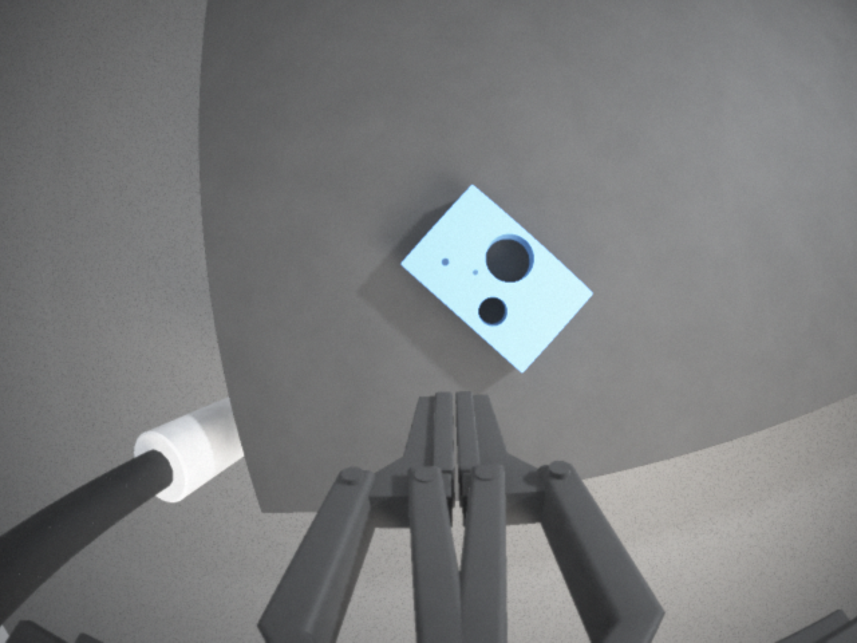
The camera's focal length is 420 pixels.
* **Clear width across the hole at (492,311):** 25 mm
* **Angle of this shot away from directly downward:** 7 deg
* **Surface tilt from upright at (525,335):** 90 deg
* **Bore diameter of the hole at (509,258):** 41 mm
